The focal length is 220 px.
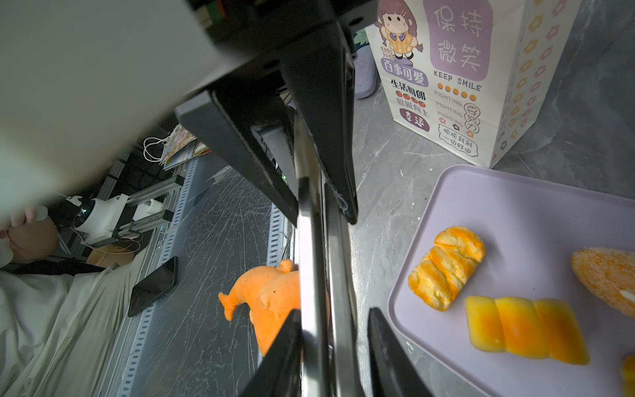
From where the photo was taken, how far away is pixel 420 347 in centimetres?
29.9

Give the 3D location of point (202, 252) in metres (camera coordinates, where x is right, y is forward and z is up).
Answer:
(-0.330, 0.563, -0.145)

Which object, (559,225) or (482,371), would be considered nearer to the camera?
(482,371)

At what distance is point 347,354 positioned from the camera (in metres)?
0.078

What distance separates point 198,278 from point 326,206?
0.565m

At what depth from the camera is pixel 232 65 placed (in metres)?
0.072

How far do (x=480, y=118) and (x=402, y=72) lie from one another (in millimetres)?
127

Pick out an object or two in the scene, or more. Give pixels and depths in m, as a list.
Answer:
- white paper bag (456, 82): 0.273 m

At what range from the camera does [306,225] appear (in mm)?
100

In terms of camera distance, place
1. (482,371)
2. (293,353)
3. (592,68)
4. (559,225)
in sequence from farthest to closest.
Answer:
(592,68) > (559,225) > (482,371) > (293,353)

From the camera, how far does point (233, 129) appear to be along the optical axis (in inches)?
3.32

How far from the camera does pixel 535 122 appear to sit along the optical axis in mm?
363

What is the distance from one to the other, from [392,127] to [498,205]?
0.789ft

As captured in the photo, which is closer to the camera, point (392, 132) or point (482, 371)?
point (482, 371)

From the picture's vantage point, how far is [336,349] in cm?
7.9

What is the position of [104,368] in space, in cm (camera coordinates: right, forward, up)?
(-57.0, 55.4, -41.2)

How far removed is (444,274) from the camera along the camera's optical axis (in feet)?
0.962

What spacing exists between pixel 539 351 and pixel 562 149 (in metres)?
0.276
